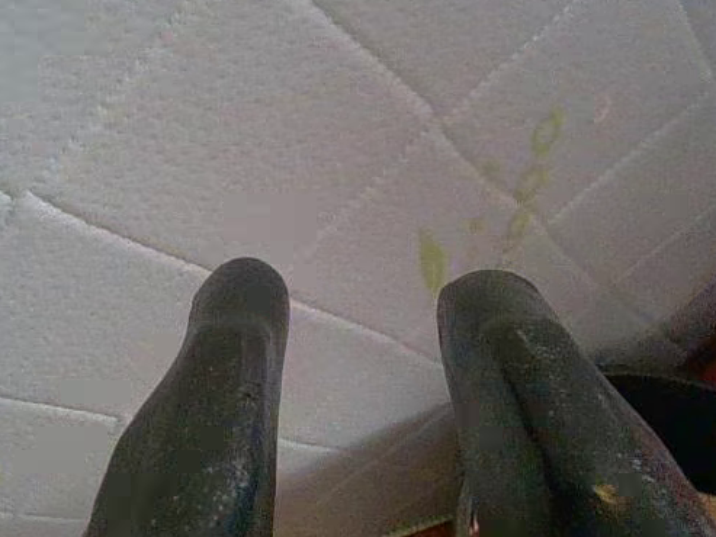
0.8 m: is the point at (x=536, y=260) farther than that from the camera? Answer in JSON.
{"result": false}

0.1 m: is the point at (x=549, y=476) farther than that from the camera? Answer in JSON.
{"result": false}

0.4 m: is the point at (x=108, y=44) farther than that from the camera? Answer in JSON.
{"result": false}

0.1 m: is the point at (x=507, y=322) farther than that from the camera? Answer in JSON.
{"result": false}

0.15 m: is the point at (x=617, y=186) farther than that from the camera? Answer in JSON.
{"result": true}

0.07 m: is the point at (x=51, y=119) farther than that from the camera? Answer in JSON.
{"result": true}

